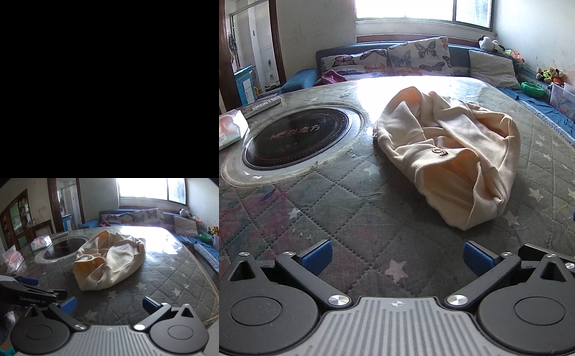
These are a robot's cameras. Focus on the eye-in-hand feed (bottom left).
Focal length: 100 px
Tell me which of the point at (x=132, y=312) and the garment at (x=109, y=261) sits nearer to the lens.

Should be the point at (x=132, y=312).

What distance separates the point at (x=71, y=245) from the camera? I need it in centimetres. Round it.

About 50 centimetres from the camera.

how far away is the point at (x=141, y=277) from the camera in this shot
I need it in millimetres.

The camera is 273 millimetres from the point at (x=141, y=277).

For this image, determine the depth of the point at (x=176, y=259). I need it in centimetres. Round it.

Depth: 35 centimetres.

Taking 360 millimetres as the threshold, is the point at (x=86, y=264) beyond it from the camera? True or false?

false

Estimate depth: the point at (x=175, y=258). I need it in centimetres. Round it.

I'd estimate 36 centimetres.

